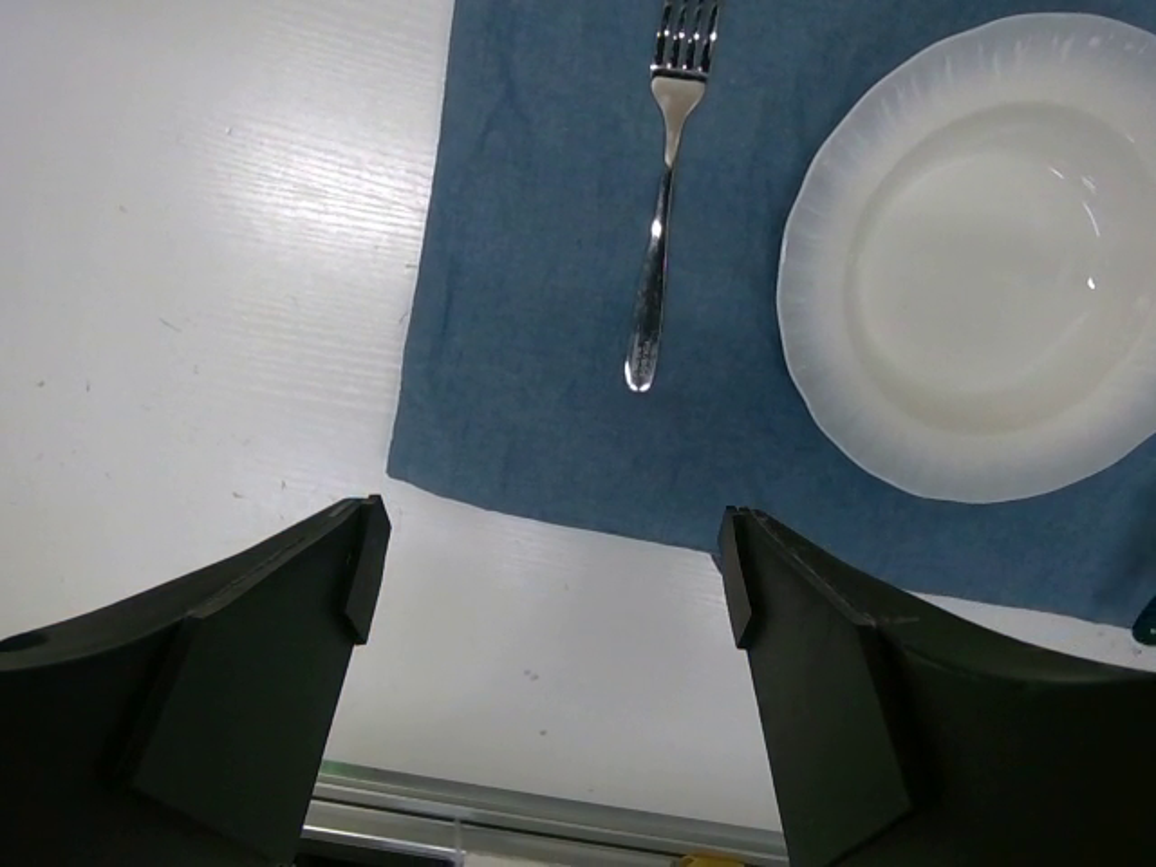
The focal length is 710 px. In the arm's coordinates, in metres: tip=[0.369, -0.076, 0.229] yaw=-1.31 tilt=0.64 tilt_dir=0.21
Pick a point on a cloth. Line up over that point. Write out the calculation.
Cloth: pixel (519, 419)
Spot straight below the gripper: (552, 373)
Gap right in the picture ≈ -0.017 m
Gap up in the picture ≈ -0.024 m
Picture right, in the arm's axes = (cos(yaw), sin(yaw)) = (cos(-1.31), sin(-1.31)) = (0.258, -0.966)
Picture up, in the arm's axes = (-sin(yaw), cos(yaw)) = (0.966, 0.258)
Move = gap right × picture right + gap up × picture up = -0.017 × (0.258, -0.966) + (-0.024) × (0.966, 0.258) = (-0.028, 0.010) m
New position = tip + move = (0.369, -0.076) + (-0.028, 0.010) = (0.341, -0.066) m
Distance to move = √((-0.028)² + 0.010²) = 0.030 m
Lined up to begin with (within 0.02 m)? 0.030 ≥ 0.02, so no
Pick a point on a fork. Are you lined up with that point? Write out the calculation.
Fork: pixel (689, 27)
Spot straight below the gripper: (552, 373)
Gap right in the picture ≈ 0.060 m
Gap up in the picture ≈ 0.156 m
Picture right, in the arm's axes = (cos(yaw), sin(yaw)) = (cos(-1.31), sin(-1.31)) = (0.258, -0.966)
Picture up, in the arm's axes = (-sin(yaw), cos(yaw)) = (0.966, 0.258)
Move = gap right × picture right + gap up × picture up = 0.060 × (0.258, -0.966) + 0.156 × (0.966, 0.258) = (0.166, -0.018) m
New position = tip + move = (0.369, -0.076) + (0.166, -0.018) = (0.535, -0.094) m
Distance to move = √(0.166² + (-0.018)²) = 0.167 m
Lined up (within 0.02 m)? 0.167 ≥ 0.02, so no
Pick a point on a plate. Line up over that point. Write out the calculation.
Plate: pixel (969, 262)
Spot straight below the gripper: (552, 373)
Gap right in the picture ≈ 0.200 m
Gap up in the picture ≈ 0.055 m
Picture right, in the arm's axes = (cos(yaw), sin(yaw)) = (cos(-1.31), sin(-1.31)) = (0.258, -0.966)
Picture up, in the arm's axes = (-sin(yaw), cos(yaw)) = (0.966, 0.258)
Move = gap right × picture right + gap up × picture up = 0.200 × (0.258, -0.966) + 0.055 × (0.966, 0.258) = (0.105, -0.179) m
New position = tip + move = (0.369, -0.076) + (0.105, -0.179) = (0.474, -0.255) m
Distance to move = √(0.105² + (-0.179)²) = 0.208 m
Lined up to begin with (within 0.02 m)? 0.208 ≥ 0.02, so no
